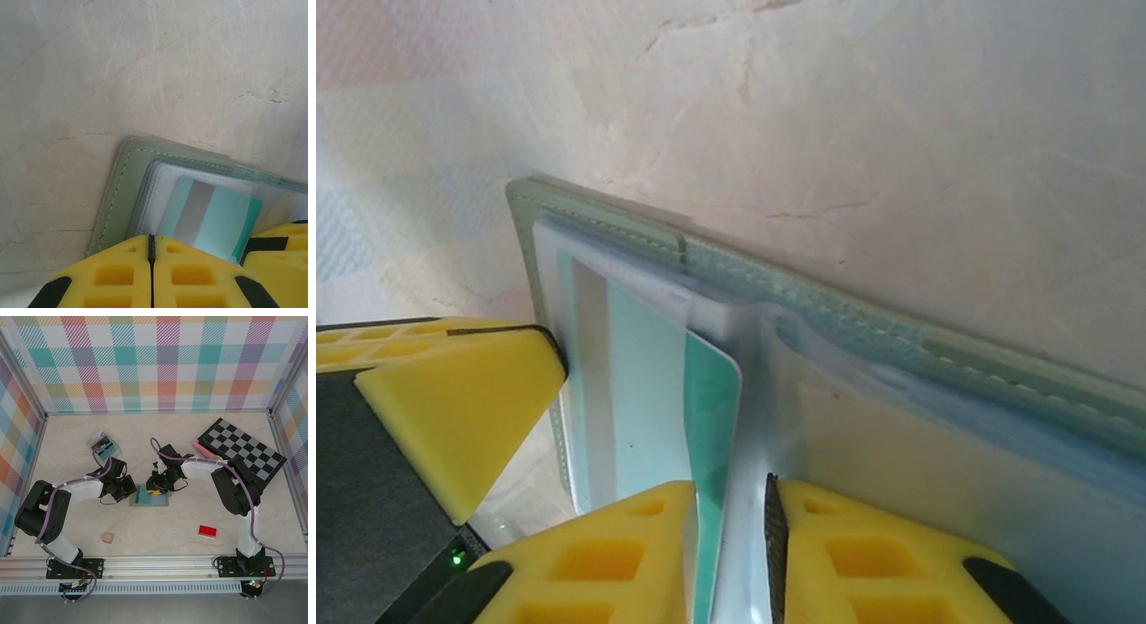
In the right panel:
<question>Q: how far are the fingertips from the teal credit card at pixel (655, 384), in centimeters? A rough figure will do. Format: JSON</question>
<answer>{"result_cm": 3}</answer>
